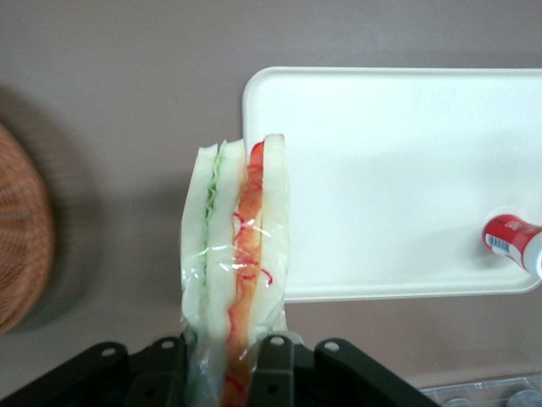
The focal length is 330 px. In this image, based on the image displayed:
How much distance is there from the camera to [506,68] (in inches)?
14.00

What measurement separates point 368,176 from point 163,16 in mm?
272

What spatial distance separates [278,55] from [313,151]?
106 mm

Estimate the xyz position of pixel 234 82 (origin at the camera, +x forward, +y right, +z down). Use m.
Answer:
(0.343, -0.041, -0.131)

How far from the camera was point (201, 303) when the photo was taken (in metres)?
0.126

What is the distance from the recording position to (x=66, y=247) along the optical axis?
0.373 m

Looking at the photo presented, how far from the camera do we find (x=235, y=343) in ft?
0.383

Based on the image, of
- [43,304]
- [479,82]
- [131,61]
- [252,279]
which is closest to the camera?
[252,279]

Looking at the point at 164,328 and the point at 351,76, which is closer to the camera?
the point at 351,76

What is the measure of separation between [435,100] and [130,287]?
1.341ft

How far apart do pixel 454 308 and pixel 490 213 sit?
12.9 centimetres

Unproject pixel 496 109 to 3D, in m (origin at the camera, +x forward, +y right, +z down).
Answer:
(0.365, 0.250, -0.110)

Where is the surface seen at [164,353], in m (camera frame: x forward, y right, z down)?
(0.109, -0.036, 0.048)

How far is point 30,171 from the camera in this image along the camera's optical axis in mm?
315

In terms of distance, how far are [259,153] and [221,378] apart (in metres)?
0.100

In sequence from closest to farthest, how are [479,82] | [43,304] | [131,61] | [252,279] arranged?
[252,279] < [131,61] < [479,82] < [43,304]

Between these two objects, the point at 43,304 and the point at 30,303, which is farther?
the point at 43,304

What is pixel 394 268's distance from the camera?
1.318 ft

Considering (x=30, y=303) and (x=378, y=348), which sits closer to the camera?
(x=30, y=303)

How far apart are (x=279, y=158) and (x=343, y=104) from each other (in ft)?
0.734

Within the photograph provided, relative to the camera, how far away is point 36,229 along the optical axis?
0.322 meters

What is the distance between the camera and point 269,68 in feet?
1.115

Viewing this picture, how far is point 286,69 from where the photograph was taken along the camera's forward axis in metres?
0.341
